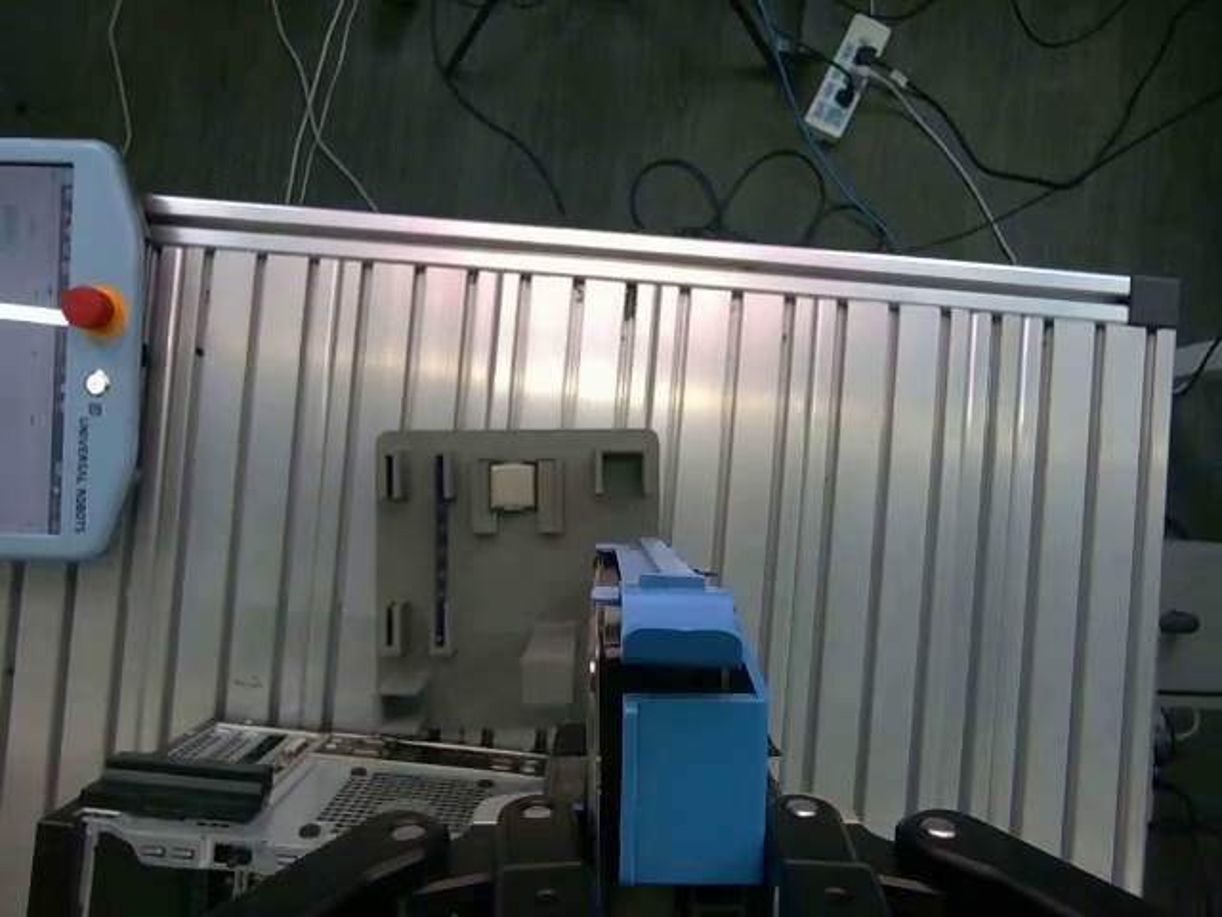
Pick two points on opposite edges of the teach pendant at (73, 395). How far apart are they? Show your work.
Real span ≈ 29.6 cm
Opposite edges: (73, 140), (73, 560)
Span in the image = 560 − 140 = 420 px
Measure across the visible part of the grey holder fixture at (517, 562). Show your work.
Real span ≈ 22.5 cm
Opposite edges: (517, 432), (517, 738)
Span in the image = 738 − 432 = 306 px
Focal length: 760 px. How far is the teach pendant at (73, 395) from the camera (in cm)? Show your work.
Depth = focal length × real span / span in the image = 760 × 29.6 / 420 = 53.6 cm
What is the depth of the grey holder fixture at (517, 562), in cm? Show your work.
Depth = focal length × real span / span in the image = 760 × 22.5 / 306 = 55.9 cm
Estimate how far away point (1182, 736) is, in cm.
136.5
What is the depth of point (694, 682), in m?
0.114
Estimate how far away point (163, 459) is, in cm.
56.3
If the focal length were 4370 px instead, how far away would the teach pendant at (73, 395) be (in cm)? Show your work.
Depth = focal length × real span / span in the image = 4370 × 29.6 / 420 = 308.0 cm
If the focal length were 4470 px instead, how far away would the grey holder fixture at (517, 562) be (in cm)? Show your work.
Depth = focal length × real span / span in the image = 4470 × 22.5 / 306 = 328.7 cm
